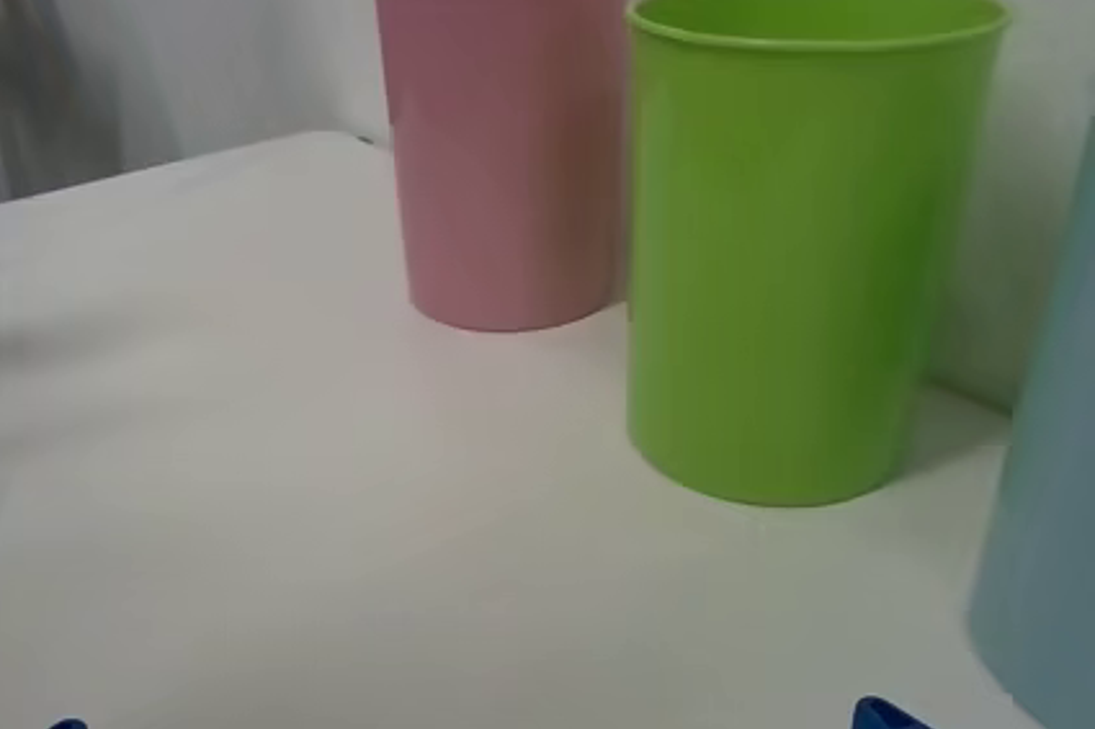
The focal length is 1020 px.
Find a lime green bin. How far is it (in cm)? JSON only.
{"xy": [799, 191], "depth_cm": 41.4}
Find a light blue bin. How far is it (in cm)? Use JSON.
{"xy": [1031, 609], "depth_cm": 37.3}
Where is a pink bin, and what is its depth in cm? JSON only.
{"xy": [503, 99], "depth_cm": 59.5}
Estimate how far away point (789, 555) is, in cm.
47.4
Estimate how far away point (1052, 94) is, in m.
0.483
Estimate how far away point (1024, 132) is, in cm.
50.2
